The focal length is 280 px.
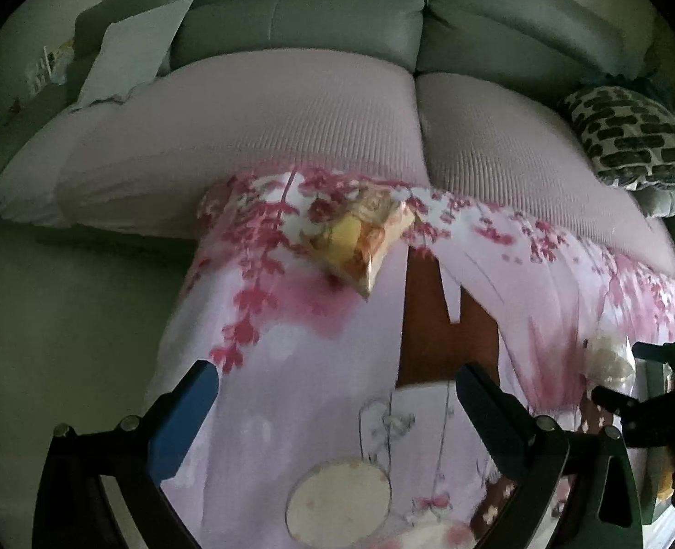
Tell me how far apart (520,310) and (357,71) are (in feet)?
1.798

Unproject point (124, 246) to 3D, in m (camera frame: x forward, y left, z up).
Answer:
(0.479, 0.457, 0.064)

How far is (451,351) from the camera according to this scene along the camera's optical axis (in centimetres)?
17.8

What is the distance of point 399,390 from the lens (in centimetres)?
16.2

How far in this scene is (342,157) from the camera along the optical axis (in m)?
0.325

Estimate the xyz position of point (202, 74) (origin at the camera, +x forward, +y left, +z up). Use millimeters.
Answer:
(477, 309, 467)

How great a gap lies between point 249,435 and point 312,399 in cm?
4.5

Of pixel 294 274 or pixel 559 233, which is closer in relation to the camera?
pixel 294 274

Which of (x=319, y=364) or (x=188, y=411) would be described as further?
(x=319, y=364)

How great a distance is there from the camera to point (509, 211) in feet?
0.912

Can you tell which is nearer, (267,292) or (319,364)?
(319,364)

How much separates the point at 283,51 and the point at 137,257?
67.9cm

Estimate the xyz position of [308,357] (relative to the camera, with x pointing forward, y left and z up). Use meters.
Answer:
(0.171, 0.018, -0.052)

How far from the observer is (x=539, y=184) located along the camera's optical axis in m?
0.315

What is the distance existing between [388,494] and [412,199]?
246 millimetres

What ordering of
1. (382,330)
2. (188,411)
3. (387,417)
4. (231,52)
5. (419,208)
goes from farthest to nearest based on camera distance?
(231,52)
(419,208)
(382,330)
(387,417)
(188,411)

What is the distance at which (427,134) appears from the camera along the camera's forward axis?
1.336ft

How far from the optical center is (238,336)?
6.79 inches

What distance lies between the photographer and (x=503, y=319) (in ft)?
0.641

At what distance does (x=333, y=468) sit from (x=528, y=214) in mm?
327

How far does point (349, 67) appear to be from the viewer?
1.622 feet

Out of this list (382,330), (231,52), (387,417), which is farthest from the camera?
(231,52)

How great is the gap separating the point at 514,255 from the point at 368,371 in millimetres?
185
